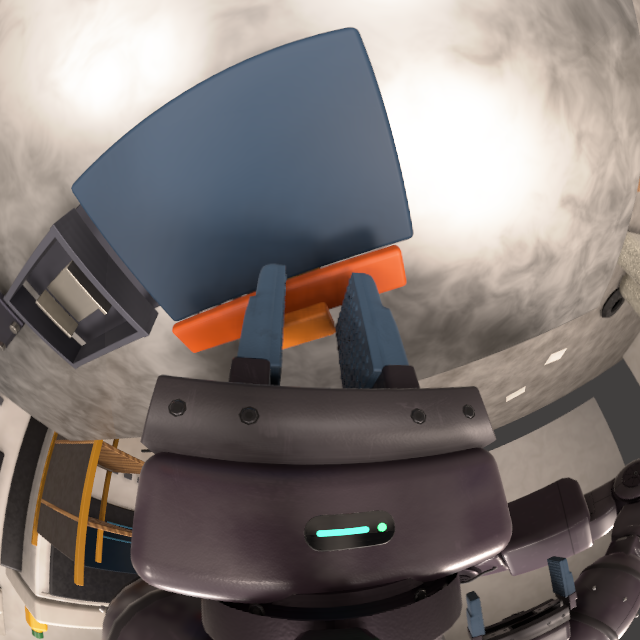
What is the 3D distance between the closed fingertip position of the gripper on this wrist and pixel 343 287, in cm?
1.9

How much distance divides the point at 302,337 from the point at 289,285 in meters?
0.030

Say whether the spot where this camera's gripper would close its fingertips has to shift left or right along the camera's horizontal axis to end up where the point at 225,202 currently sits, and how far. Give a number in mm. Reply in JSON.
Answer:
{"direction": "left", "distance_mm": 44}

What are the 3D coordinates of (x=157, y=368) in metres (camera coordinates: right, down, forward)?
(-0.225, 0.067, 0.330)

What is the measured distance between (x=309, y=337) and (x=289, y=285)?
3.1 centimetres

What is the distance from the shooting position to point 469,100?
14.0 centimetres

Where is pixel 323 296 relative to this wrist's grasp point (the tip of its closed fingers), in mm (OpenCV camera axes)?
(5, -2, 11)

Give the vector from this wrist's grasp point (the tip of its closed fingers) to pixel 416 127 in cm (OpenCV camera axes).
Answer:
(7.5, -13.3, 2.9)

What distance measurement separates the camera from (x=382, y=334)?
9.4cm

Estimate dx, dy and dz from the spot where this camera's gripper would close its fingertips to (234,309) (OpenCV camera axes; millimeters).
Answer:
(-43, 4, 12)

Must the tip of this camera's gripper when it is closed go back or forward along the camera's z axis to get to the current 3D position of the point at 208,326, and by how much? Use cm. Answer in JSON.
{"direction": "forward", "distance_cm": 1.9}

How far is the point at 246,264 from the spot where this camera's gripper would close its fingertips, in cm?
4.8

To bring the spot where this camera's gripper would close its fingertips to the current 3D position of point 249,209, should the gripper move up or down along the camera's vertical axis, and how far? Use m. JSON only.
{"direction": "up", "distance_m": 0.046}

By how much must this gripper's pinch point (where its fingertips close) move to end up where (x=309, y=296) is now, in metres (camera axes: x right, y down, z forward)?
(-0.002, -0.002, 0.010)

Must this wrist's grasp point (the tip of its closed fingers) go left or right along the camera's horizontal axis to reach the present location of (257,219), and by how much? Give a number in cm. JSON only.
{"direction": "left", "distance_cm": 2.9}

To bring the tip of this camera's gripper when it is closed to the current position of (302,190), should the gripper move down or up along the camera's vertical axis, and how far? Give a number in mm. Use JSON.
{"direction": "up", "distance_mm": 53}

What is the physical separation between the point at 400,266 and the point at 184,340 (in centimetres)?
13.3

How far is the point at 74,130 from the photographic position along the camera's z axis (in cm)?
11.7

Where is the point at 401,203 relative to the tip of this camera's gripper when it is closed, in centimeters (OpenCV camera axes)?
(4.6, -5.2, 0.0)

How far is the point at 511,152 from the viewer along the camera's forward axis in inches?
6.61
